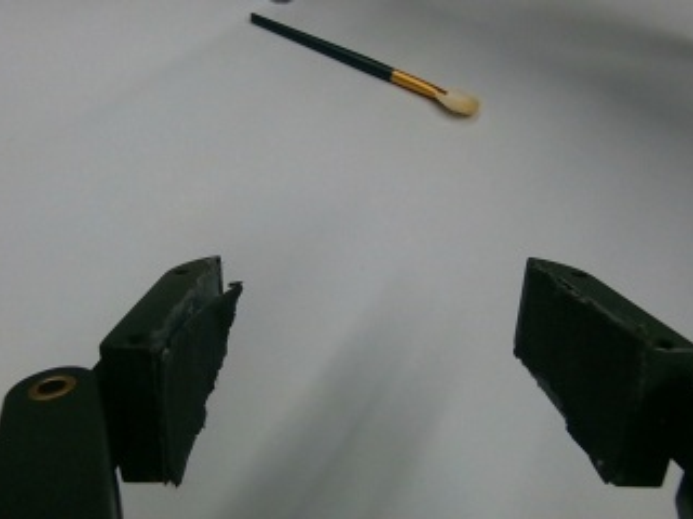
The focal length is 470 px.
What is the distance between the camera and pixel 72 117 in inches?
9.62

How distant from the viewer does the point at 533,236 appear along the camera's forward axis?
235mm

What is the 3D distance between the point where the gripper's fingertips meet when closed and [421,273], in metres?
0.105

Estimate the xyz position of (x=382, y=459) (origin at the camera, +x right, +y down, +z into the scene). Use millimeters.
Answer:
(13, 71, 167)

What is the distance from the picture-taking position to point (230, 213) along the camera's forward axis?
0.221 meters

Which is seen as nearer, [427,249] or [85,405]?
[85,405]

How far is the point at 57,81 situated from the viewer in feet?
0.852

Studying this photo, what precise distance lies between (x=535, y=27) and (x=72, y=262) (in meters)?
0.350

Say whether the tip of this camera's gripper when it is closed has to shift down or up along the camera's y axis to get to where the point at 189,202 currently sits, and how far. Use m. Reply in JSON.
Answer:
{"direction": "up", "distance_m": 0.035}

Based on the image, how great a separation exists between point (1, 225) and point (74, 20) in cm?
16.8

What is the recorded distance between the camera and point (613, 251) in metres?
0.236

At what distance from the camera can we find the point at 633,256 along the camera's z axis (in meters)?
0.236

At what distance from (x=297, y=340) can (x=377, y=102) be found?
16.0 centimetres

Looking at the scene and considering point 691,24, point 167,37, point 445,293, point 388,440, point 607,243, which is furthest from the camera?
point 691,24

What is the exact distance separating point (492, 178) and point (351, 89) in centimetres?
10.0

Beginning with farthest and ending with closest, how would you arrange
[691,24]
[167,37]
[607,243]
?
1. [691,24]
2. [167,37]
3. [607,243]

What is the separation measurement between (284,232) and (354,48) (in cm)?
16.0

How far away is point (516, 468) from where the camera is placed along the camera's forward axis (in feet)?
0.561

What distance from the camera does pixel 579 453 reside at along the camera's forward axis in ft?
0.581

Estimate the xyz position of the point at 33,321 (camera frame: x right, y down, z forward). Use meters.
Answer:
(-0.123, 0.024, 0.180)

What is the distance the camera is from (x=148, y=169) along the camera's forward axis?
0.230 meters

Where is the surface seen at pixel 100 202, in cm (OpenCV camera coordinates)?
(-11.5, -2.7, 21.6)

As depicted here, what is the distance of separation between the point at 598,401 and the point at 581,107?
0.277 metres

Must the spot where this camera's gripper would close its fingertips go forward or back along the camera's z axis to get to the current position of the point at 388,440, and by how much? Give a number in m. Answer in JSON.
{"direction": "forward", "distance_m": 0.057}

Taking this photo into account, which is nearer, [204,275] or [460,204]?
[204,275]

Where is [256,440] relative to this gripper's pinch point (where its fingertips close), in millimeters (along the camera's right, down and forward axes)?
(-38, 57, 52)
